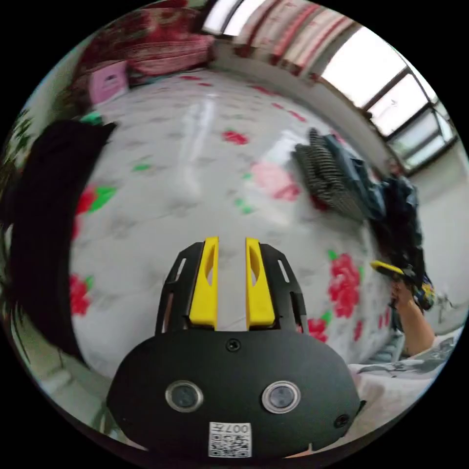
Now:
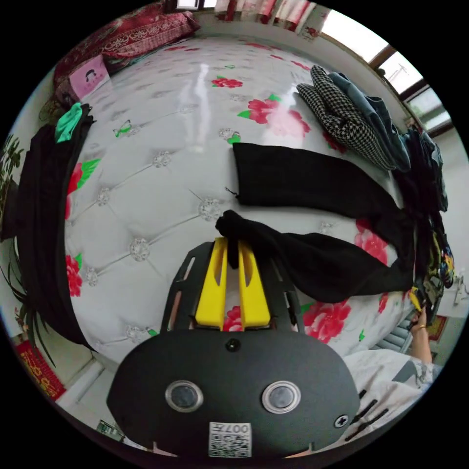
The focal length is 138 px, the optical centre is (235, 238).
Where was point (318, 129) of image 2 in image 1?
[306, 191]
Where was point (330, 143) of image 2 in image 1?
[314, 204]
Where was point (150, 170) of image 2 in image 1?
[168, 219]
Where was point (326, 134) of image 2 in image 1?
[312, 195]
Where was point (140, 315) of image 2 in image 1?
hidden
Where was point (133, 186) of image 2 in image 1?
[151, 230]
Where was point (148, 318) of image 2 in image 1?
hidden
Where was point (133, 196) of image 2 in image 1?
[151, 240]
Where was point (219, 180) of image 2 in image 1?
[227, 238]
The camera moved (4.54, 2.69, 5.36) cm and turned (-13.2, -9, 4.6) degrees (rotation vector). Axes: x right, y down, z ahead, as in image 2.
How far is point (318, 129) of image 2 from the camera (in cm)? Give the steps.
Same point in image 1: (306, 191)
Lens distortion: too large to triangulate
Estimated depth: about 23.2 cm
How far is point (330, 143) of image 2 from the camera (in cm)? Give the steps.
Same point in image 1: (314, 204)
Lens distortion: too large to triangulate
Estimated depth: about 23.3 cm
